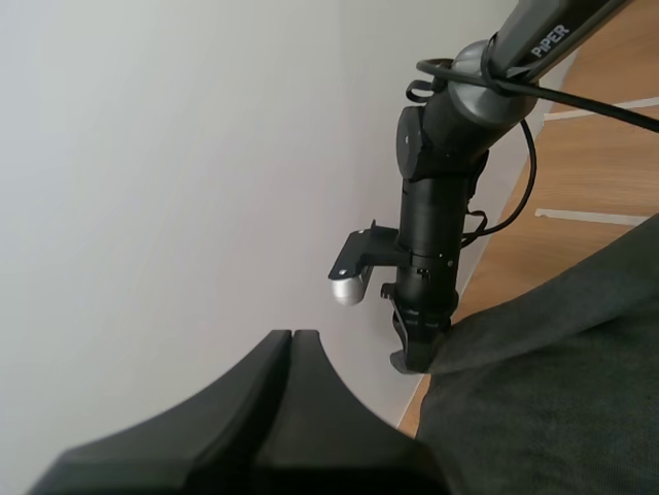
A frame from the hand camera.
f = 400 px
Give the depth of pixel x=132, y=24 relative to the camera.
~34.9 centimetres.
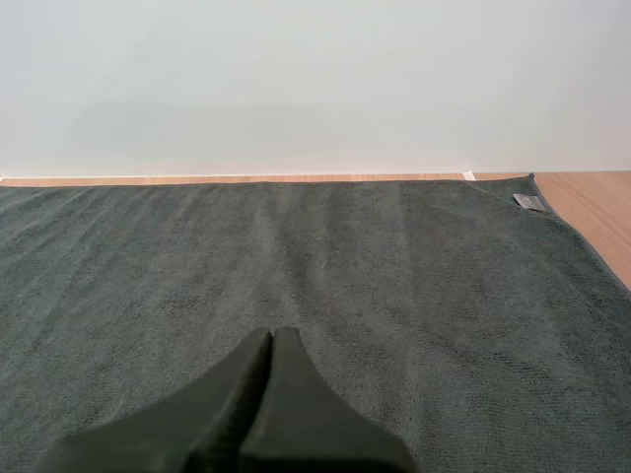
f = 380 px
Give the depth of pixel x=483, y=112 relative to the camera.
~42.6 centimetres.
